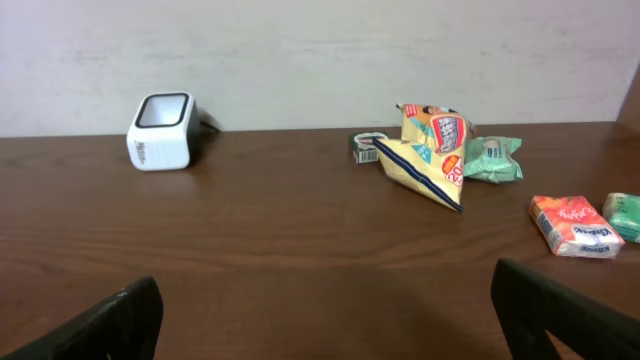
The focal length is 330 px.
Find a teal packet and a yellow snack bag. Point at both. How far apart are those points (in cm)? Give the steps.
Teal packet: pixel (492, 166), depth ≈ 42.1 cm
Yellow snack bag: pixel (423, 158), depth ≈ 39.9 cm
Difference in the image plane ≈ 9.9 cm
Depth difference = 42.1 − 39.9 = 2.2 cm
Total distance = √(difference in the image plane² + depth difference²) = √(9.9² + 2.2²) = 10.1 cm
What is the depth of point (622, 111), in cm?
58.7
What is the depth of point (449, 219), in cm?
37.6
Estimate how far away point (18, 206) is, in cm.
42.8
